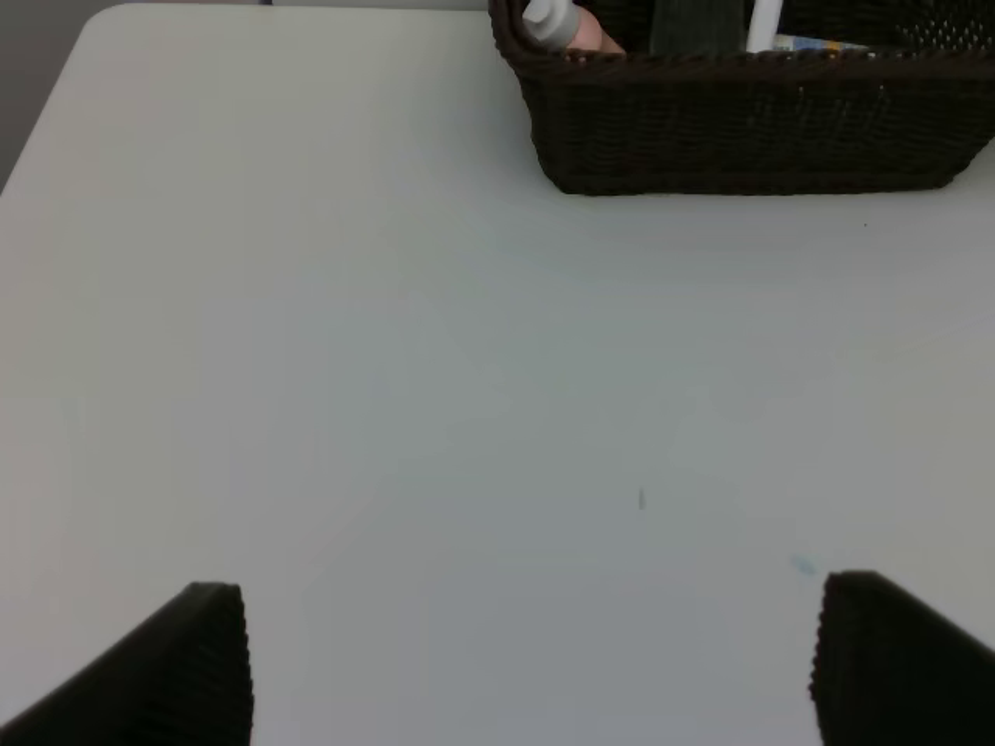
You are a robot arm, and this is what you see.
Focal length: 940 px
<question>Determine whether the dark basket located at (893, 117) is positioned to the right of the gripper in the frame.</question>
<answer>yep</answer>
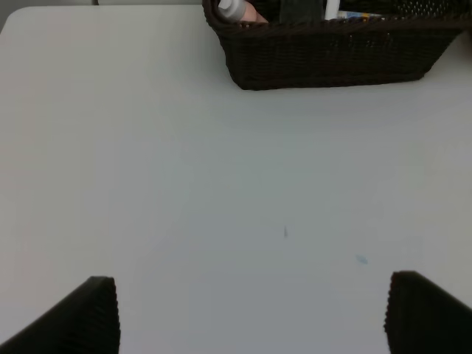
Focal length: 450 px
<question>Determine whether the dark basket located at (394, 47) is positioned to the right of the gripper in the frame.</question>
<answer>yep</answer>
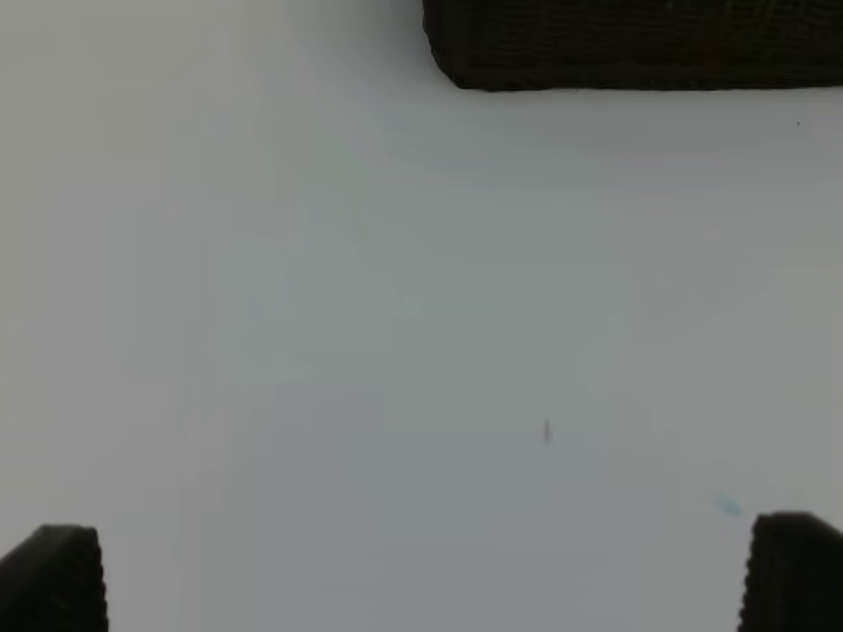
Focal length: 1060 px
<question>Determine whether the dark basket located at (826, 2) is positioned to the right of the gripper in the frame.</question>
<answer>yep</answer>
